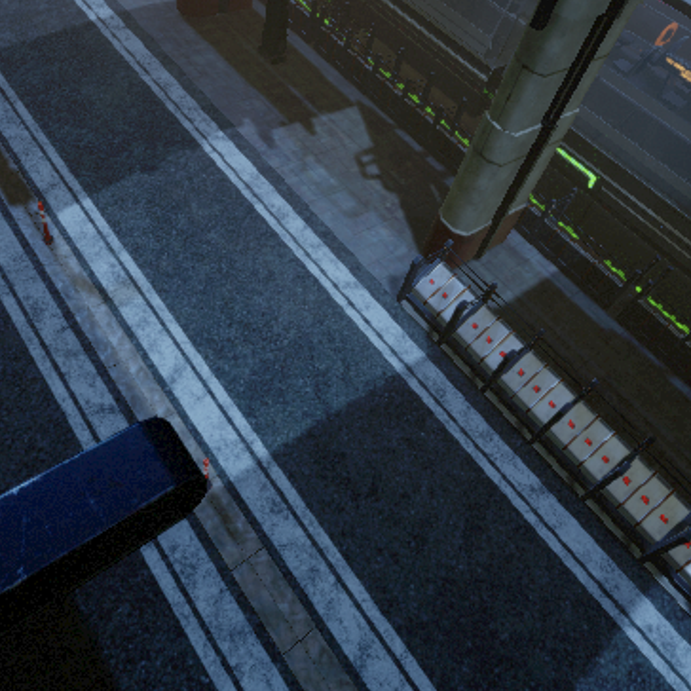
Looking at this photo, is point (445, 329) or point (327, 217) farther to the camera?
point (327, 217)

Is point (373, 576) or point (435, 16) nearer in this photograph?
point (373, 576)

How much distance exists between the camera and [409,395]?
1096 centimetres

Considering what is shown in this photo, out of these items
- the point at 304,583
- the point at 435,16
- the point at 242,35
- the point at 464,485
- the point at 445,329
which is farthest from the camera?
the point at 242,35

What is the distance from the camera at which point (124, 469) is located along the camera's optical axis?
427cm

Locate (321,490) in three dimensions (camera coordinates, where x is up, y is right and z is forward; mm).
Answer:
(-2169, -350, 9708)

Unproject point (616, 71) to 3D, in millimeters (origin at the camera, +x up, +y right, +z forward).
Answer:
(6315, 6219, 13156)

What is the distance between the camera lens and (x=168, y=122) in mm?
13641

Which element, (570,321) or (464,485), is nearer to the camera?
(464,485)

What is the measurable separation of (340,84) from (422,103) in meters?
2.75

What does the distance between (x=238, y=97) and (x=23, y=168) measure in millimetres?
5333

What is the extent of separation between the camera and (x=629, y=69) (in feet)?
40.3

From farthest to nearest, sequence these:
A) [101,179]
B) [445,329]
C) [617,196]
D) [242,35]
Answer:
[242,35] → [617,196] → [101,179] → [445,329]

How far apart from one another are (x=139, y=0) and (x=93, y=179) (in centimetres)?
750

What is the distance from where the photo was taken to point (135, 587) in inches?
335

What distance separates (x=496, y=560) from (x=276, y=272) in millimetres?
6346

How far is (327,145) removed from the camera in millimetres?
14361

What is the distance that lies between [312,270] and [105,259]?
3885mm

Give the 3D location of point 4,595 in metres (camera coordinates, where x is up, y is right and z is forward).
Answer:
(-1.42, -1.97, 3.77)

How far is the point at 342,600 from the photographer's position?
352 inches

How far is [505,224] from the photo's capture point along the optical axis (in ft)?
42.0

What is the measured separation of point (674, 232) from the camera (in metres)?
12.5

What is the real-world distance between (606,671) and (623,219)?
350 inches
